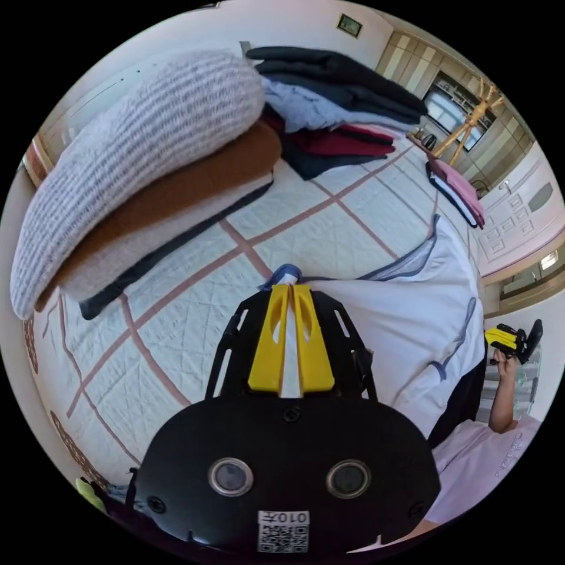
Is point (364, 206) nearer than 20 in to the camera or not? (Y/N)
Y
Which one is farther, camera-wise: point (178, 386) or point (378, 182)?
Of point (178, 386) and point (378, 182), the more distant from the viewpoint is point (378, 182).
Which is farther away in this picture, point (276, 179) or point (196, 193)?
Seen from the camera, of point (276, 179) and point (196, 193) the further one is point (276, 179).
